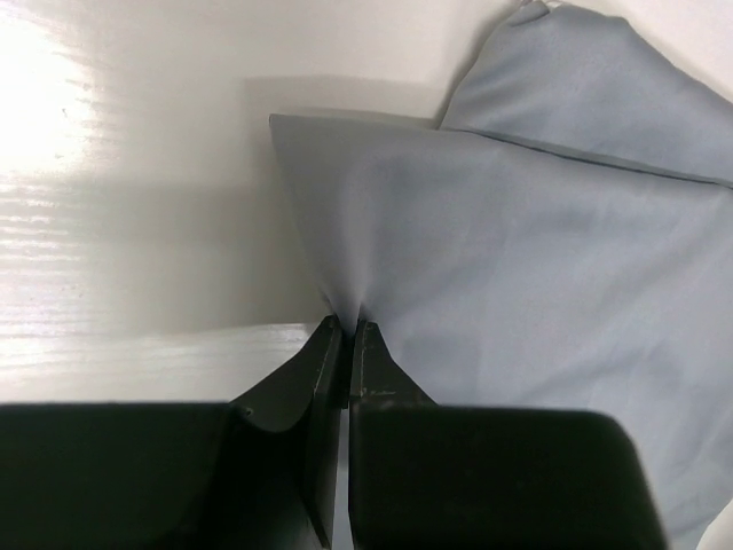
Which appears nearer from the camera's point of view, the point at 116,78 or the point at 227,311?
the point at 116,78

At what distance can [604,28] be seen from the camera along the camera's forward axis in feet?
0.47

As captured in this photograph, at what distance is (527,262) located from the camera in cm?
18.2

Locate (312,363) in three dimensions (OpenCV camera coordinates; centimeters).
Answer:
(-1.3, 1.9, 10.4)

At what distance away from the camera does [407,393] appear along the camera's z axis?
0.09 meters

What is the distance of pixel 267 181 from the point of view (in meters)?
0.12

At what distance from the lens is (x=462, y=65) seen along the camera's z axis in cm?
13.0

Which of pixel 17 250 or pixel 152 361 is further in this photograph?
pixel 152 361

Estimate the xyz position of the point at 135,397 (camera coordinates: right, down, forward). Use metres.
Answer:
(-0.069, 0.035, 0.134)

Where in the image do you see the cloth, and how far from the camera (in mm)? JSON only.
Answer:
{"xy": [515, 264], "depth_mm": 180}

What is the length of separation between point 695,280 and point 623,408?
0.09 meters

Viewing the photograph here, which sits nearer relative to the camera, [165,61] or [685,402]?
[165,61]

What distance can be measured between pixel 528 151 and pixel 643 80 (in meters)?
0.05

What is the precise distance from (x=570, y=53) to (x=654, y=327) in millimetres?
165

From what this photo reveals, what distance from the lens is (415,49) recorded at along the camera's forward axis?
0.399 ft

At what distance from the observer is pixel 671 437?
30.8 centimetres

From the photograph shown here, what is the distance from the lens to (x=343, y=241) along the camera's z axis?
14.1cm
